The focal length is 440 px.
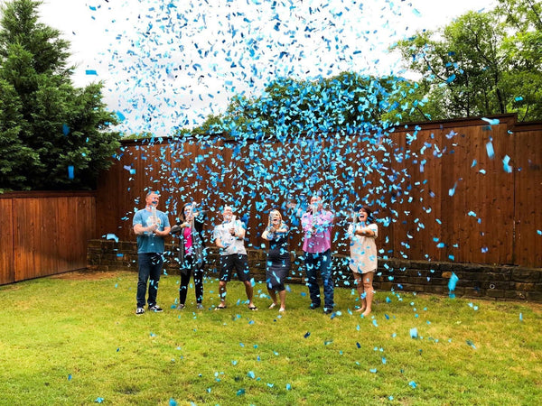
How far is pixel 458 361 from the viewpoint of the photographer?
3742 mm

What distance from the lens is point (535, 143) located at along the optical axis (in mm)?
5777

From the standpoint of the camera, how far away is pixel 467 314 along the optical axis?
524 cm

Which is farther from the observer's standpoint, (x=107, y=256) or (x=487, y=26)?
(x=487, y=26)

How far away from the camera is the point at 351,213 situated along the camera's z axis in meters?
5.74

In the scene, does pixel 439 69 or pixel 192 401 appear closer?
pixel 192 401

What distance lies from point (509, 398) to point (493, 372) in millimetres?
463

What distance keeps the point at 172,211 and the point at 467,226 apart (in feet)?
16.2

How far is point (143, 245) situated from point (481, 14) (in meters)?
16.7

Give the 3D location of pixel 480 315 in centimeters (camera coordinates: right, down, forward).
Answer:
(248, 133, 520)

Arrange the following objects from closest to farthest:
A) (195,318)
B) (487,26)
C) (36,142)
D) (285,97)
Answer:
(285,97) → (195,318) → (36,142) → (487,26)

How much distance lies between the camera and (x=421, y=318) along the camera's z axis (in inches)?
200

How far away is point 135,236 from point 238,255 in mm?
3812

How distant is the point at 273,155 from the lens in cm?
529

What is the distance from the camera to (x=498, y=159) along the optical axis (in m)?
5.98

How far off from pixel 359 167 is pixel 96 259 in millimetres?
5666

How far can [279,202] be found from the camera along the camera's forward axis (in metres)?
6.89

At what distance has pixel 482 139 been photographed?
19.9 feet

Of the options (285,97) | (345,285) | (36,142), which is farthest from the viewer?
(36,142)

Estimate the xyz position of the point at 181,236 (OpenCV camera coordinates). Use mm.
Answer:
(-1151, 434, 5625)

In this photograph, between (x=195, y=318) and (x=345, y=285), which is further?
(x=345, y=285)

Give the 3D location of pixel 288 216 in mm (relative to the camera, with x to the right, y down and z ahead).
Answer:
(252, 187, 6285)

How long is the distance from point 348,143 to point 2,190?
19.0ft
